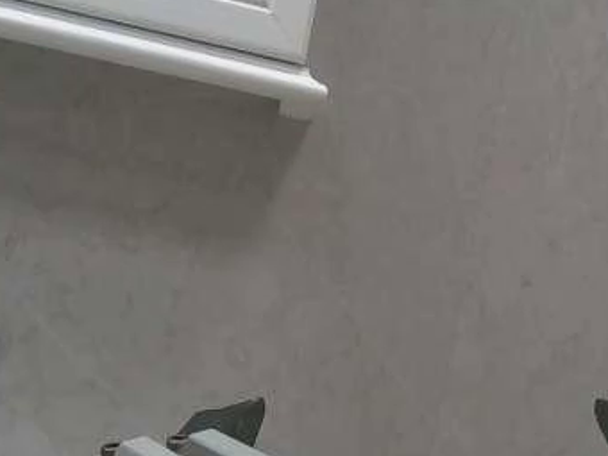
Between pixel (x=274, y=183) and pixel (x=424, y=124), what's the distance, in centimeters? Answer in JSON. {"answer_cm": 14.0}
What's the range from the camera to pixel (x=430, y=40), in centimeters? Answer in JSON. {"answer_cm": 59.9}
What's the z-distance of pixel (x=521, y=270) from the camera, in centimeters? Answer in JSON. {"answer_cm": 60.7}
depth of pixel (x=523, y=303)
Use centimeters. Answer in JSON. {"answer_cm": 60.8}
